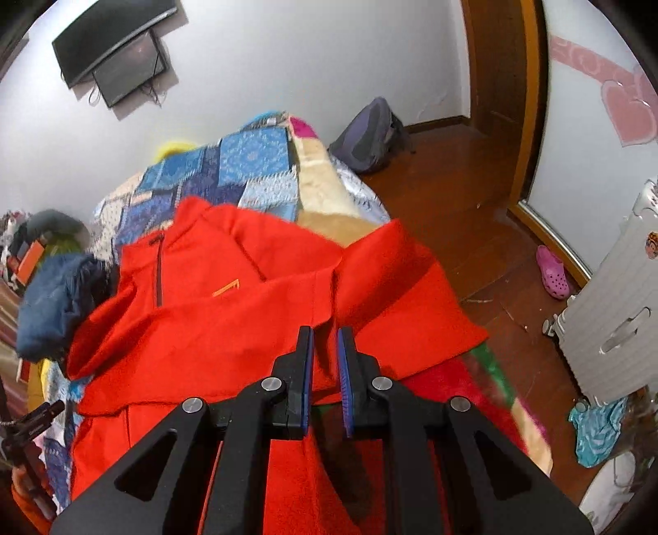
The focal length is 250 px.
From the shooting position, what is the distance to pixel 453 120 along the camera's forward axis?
4.996 feet

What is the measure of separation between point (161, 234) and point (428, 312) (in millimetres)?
402

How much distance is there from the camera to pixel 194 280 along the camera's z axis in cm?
27.0

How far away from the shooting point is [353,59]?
3.478 feet

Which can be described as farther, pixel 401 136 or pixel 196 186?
pixel 401 136

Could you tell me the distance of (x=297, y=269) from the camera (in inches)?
10.25

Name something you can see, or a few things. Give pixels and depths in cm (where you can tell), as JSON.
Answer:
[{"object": "pink shoe", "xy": [552, 275]}, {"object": "large red fleece pullover", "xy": [247, 329], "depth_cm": 19.9}, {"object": "backpack", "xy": [366, 131], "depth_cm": 117.0}, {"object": "white cabinet", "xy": [616, 309]}]

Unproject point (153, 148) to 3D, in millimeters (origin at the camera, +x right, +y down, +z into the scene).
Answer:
(-940, -696, 1061)

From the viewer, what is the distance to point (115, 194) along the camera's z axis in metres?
0.572

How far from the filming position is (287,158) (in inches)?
23.21

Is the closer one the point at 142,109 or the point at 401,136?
the point at 142,109

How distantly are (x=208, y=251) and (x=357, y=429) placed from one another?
0.264 metres

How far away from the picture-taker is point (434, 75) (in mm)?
1210

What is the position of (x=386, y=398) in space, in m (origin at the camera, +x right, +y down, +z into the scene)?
(0.020, 0.039, 0.069)

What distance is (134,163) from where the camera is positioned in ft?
3.499

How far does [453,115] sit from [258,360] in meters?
2.146

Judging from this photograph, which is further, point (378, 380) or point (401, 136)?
point (401, 136)

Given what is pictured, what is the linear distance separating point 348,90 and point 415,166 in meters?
0.610
